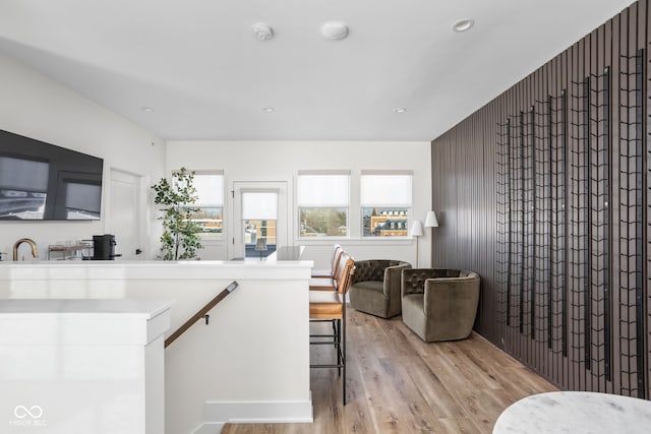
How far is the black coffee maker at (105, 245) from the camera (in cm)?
297.9
